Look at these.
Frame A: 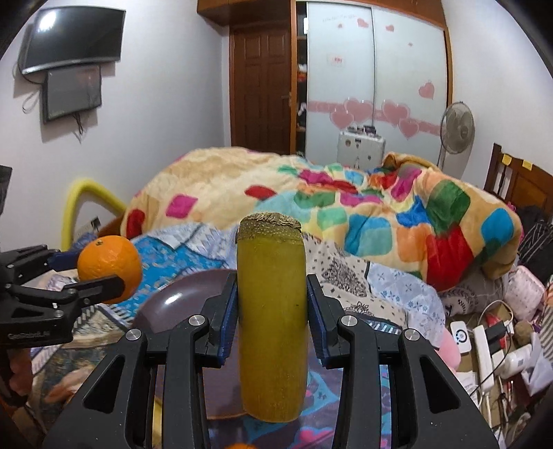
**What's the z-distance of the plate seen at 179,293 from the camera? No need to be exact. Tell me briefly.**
The plate seen at 179,293 sits 0.25 m from the camera.

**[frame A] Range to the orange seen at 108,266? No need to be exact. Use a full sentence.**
Relative to the camera, the orange seen at 108,266 sits at a depth of 0.13 m.

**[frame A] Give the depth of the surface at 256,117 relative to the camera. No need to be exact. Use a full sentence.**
Along the camera's viewing axis, the surface at 256,117 is 2.41 m out.

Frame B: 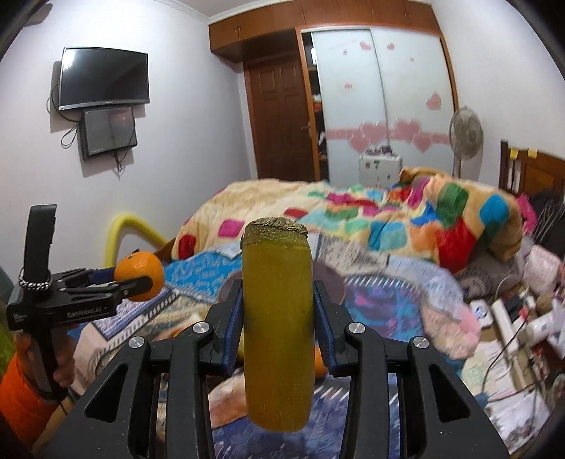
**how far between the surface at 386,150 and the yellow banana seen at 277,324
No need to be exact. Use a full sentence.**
The Euclidean distance from the surface at 386,150 to the yellow banana seen at 277,324 measures 1.93 m.

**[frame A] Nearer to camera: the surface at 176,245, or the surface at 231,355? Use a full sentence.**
From the camera's viewpoint, the closer of the surface at 176,245 and the surface at 231,355 is the surface at 231,355.

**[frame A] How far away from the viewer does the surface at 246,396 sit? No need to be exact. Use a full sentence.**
Looking through the camera, the surface at 246,396 is about 0.09 m away.

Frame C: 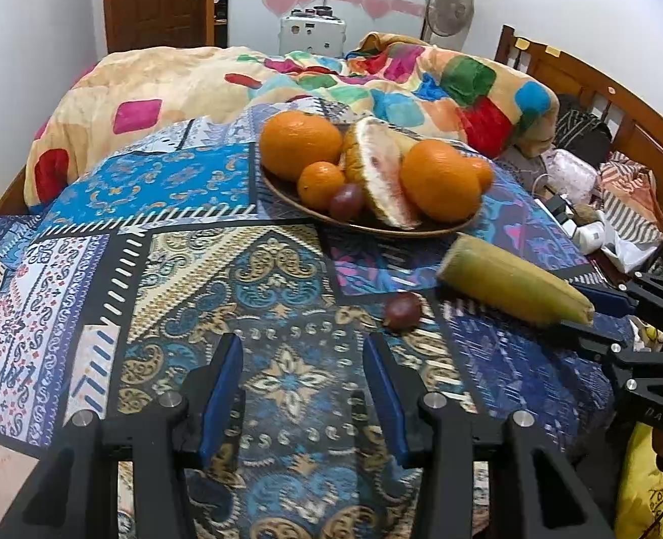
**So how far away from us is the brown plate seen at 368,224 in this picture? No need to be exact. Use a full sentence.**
The brown plate seen at 368,224 has a depth from the camera of 0.20 m.

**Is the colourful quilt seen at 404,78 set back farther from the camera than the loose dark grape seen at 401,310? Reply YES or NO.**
YES

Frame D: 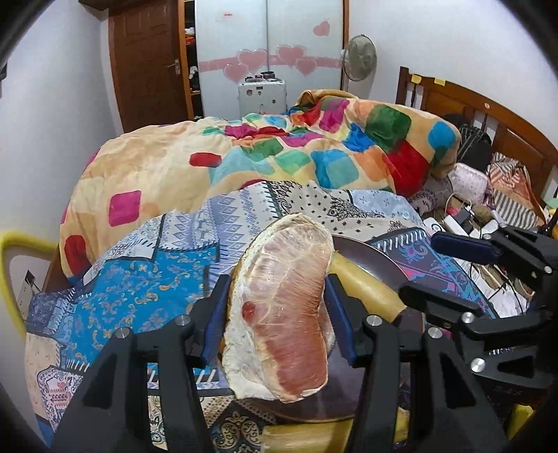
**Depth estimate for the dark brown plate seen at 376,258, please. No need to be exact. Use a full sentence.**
Relative to the camera, the dark brown plate seen at 376,258 sits at a depth of 0.22 m.

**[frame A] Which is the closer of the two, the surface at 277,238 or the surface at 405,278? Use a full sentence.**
Of the surface at 277,238 and the surface at 405,278, the one in front from the camera's view is the surface at 277,238.

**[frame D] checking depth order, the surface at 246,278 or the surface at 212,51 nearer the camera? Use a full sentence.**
Out of the surface at 246,278 and the surface at 212,51, closest to the camera is the surface at 246,278.

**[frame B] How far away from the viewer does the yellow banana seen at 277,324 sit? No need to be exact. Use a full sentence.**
The distance from the camera to the yellow banana seen at 277,324 is 0.09 m.

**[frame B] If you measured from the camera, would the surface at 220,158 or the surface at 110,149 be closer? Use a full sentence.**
The surface at 220,158 and the surface at 110,149 differ in depth, and the closer of them is the surface at 110,149.

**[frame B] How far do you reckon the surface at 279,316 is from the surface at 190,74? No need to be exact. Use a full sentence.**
The Euclidean distance from the surface at 279,316 to the surface at 190,74 measures 2.34 m.

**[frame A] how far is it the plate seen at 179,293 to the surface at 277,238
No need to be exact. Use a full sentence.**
Between the plate seen at 179,293 and the surface at 277,238, the distance is 0.20 m.

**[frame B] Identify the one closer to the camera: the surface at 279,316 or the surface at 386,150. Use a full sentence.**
Depth-wise, of the surface at 279,316 and the surface at 386,150, the nearer is the surface at 279,316.

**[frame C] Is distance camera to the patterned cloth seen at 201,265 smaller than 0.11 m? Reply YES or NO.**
NO

